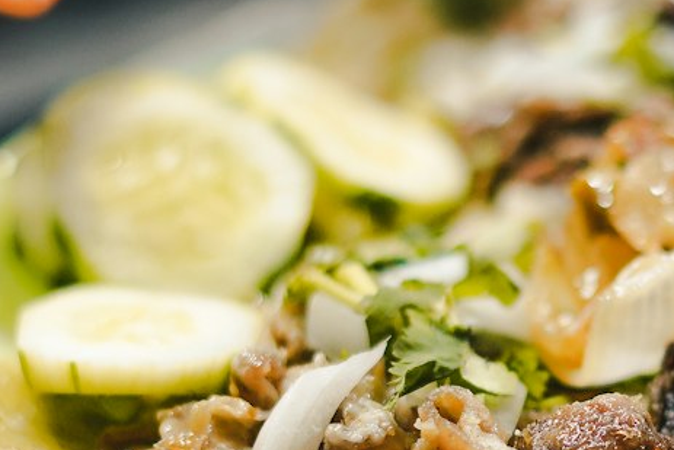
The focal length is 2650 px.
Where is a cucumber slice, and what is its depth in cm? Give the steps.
Position in the image: (175, 185)
Edge pixels: (45, 136), (304, 238)
Size in the image = √((304 - 45)² + (238 - 136)²) = 278 px
True size ≈ 4.4 cm
Distance = focal length · true size / size in the image = 2650 · 4.4 / 278 = 41.9 cm
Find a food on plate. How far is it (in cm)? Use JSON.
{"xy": [583, 322], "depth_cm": 37.9}
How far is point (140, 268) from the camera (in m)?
0.413
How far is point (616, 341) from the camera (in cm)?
37.6
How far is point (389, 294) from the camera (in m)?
0.381
